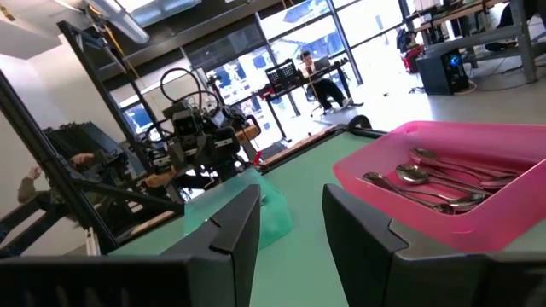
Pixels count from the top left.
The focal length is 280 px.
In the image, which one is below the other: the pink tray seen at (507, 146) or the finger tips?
the finger tips
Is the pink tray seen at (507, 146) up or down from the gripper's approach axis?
down
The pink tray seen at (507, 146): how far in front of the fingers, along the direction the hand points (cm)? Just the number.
25.2
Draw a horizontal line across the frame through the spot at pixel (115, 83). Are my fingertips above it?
no
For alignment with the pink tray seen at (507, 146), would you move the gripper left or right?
right
